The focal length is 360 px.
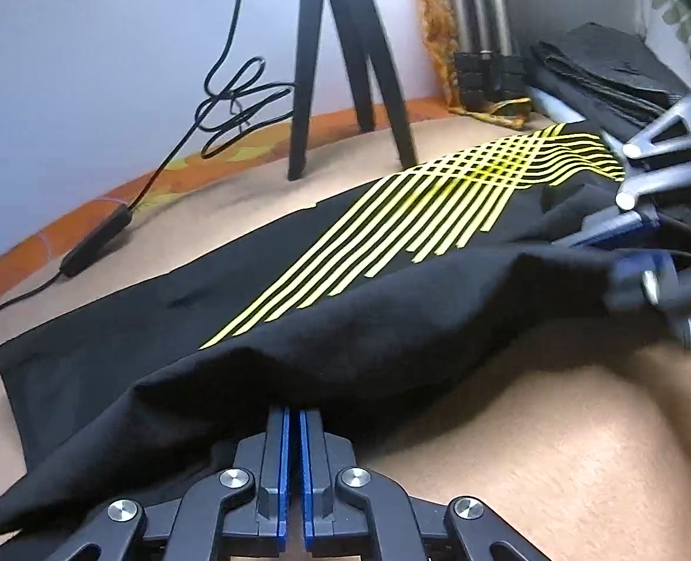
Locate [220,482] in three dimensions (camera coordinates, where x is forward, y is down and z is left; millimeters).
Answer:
(66, 44, 26)

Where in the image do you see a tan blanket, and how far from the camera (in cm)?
[506, 480], 11.1 cm

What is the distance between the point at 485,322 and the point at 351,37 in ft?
0.70

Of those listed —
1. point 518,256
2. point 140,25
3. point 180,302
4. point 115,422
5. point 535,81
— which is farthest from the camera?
point 535,81

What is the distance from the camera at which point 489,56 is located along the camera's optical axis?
0.955 feet

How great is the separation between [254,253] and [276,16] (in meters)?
0.24

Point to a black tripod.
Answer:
(356, 52)

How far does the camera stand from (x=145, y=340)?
15.2cm

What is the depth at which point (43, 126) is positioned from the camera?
8.55 inches

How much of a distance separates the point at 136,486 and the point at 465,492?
12.2cm

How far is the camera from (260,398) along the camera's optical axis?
0.345 feet

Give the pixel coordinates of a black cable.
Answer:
[177,146]

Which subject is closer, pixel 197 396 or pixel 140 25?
pixel 197 396

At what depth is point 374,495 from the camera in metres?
0.07

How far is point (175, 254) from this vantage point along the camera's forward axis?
0.21 metres

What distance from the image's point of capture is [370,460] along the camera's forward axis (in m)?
0.12

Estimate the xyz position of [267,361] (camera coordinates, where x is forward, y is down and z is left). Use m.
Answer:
(0.099, 0.023, 0.022)

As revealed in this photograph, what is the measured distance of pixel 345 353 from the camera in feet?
0.34

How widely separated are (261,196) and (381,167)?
8.8cm

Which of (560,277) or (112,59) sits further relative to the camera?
(112,59)
